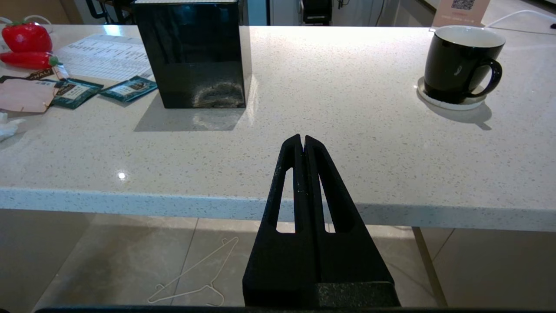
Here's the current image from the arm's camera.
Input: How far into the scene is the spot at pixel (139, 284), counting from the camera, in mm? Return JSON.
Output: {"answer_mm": 1158}
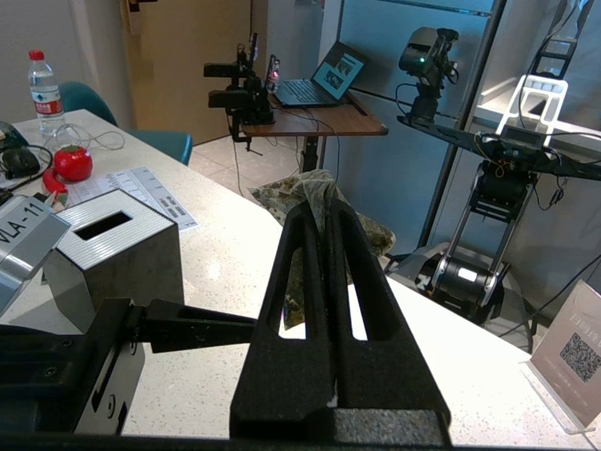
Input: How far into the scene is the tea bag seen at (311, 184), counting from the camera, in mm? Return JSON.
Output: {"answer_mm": 123}
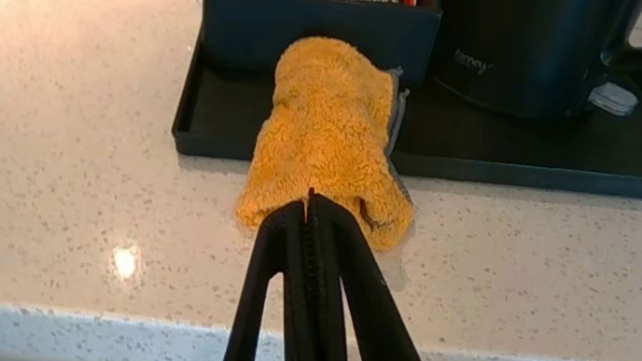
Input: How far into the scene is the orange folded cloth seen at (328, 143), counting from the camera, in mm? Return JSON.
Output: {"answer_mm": 309}
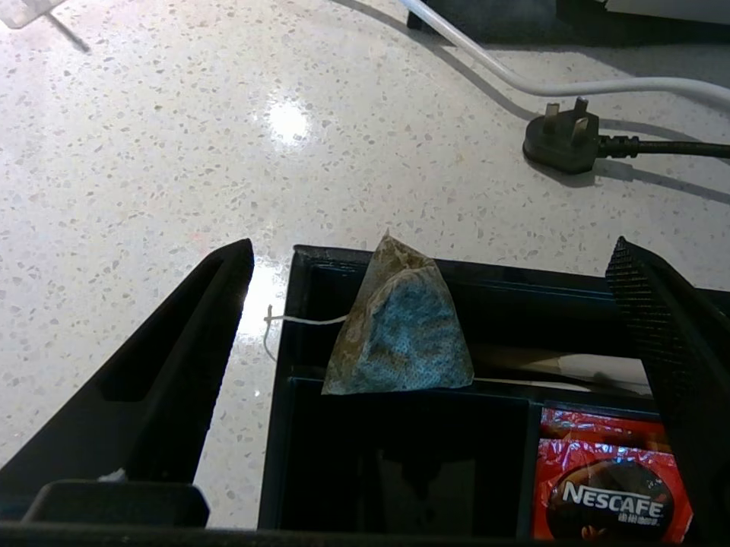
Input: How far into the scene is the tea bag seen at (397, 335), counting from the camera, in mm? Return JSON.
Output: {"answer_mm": 143}
